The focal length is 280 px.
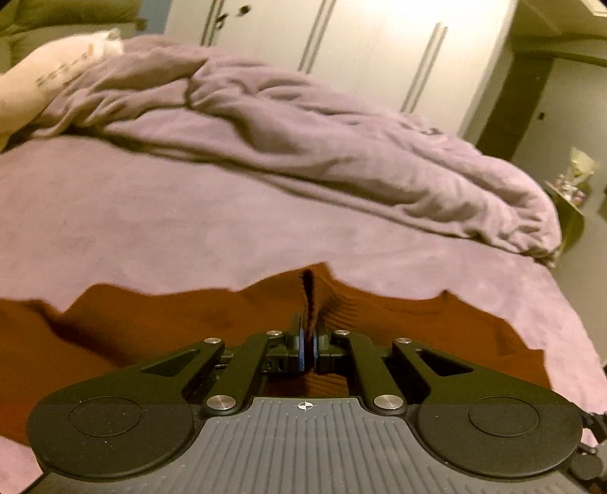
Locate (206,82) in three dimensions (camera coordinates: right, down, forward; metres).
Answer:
(-0.207, -0.358, 0.498)

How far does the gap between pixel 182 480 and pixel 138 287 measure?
0.249 meters

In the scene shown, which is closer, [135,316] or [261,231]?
[135,316]

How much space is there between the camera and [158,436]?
4.4 centimetres

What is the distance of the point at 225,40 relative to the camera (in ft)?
5.290

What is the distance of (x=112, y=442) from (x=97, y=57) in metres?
0.789

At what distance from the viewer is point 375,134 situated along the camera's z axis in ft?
2.023

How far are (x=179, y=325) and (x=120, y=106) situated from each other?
484 mm

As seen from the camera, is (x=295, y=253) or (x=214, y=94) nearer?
(x=295, y=253)

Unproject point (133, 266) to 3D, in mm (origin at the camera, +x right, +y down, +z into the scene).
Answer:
(-178, 15, 257)

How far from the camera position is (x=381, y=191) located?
0.504 m

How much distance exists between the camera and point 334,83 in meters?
1.772

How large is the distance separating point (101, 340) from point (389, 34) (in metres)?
2.187

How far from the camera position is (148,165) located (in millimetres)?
418

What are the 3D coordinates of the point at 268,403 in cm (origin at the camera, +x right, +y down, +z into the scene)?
(-0.9, 3.6, 6.1)

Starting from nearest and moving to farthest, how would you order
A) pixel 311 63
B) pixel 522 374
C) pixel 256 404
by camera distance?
pixel 256 404 < pixel 522 374 < pixel 311 63

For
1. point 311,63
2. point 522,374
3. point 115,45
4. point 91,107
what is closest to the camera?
point 522,374

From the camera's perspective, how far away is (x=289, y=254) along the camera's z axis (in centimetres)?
35.1

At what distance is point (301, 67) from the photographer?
1.725 metres

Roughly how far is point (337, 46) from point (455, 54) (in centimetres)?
87.1

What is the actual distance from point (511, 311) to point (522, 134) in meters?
3.135

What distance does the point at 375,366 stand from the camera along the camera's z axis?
7.7 centimetres

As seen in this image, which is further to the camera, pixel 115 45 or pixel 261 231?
pixel 115 45
